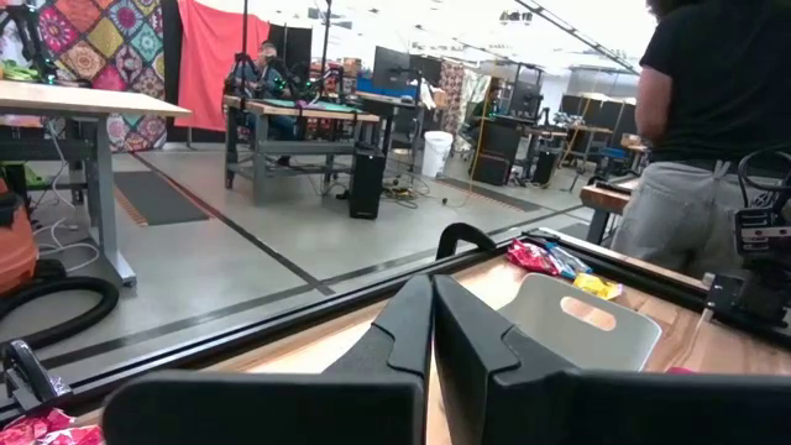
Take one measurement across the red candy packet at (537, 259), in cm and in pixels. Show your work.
Physical size: about 8.1 cm
Edge pixels: (508, 250), (554, 265)
Size in pixels = sqrt((554 - 508)^2 + (265 - 250)^2) = 48 px
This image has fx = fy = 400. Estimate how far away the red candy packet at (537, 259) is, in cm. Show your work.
Depth = focal length * physical size / size in pixels = 400 * 8.1 / 48 = 67.5 cm
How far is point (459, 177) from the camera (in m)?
5.904
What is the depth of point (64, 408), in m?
0.278
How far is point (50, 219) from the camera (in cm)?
252.8
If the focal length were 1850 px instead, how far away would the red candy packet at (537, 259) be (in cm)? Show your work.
Depth = focal length * physical size / size in pixels = 1850 * 8.1 / 48 = 312.2 cm
